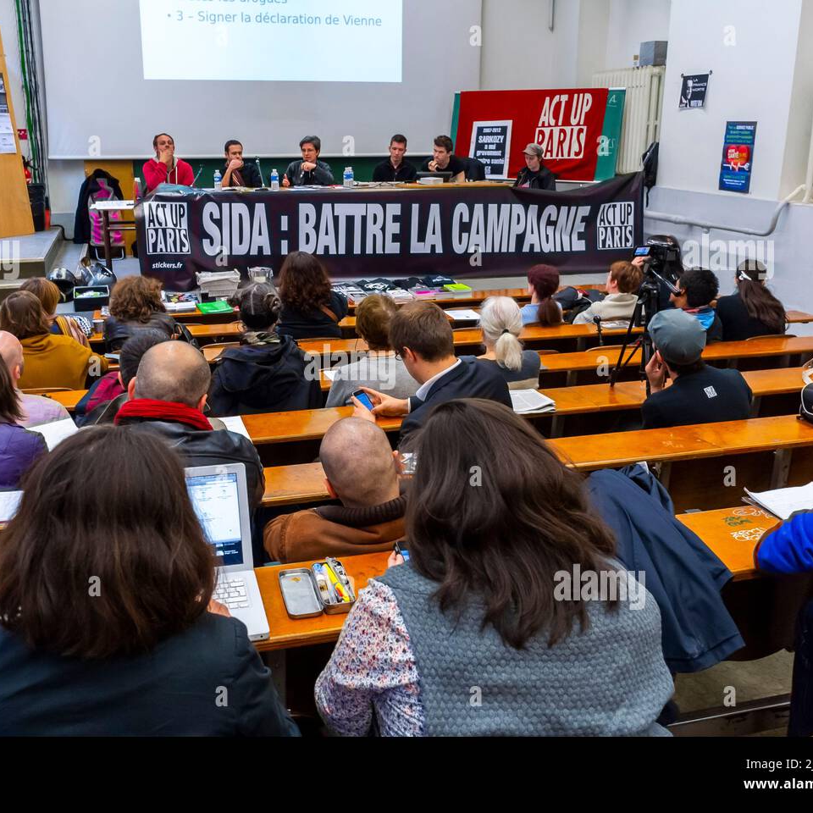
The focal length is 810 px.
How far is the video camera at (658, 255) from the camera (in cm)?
434.4
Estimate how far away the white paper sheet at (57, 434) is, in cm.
285.5
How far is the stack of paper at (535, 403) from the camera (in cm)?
326.0
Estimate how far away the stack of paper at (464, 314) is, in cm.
501.8
